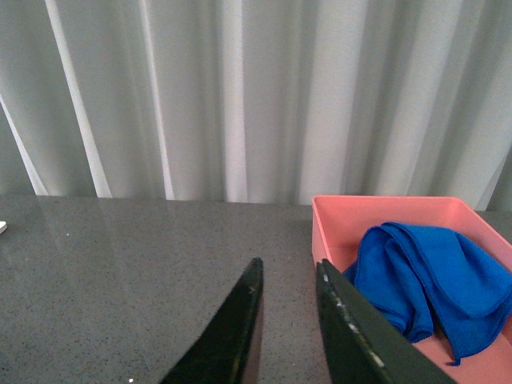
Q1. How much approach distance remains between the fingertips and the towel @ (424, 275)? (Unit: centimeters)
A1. Around 23.3cm to go.

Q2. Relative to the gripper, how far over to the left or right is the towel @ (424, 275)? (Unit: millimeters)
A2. Best guess: 213mm right.

